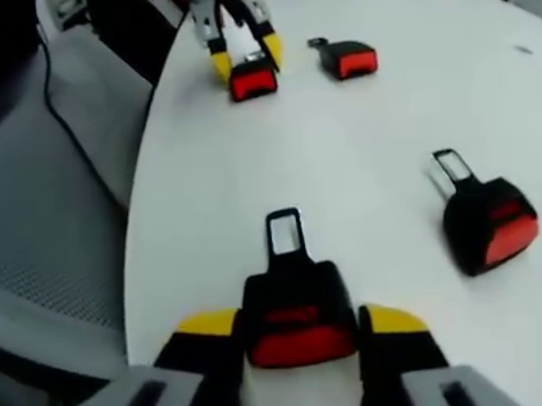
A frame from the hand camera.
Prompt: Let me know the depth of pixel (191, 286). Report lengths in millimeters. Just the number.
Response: 159

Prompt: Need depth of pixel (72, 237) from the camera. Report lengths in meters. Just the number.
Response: 0.170

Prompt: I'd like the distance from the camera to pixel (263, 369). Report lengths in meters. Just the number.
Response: 0.119

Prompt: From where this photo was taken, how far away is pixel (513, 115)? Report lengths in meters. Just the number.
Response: 0.179

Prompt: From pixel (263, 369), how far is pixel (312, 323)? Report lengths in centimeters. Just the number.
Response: 4.7

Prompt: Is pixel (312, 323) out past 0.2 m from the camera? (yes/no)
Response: No

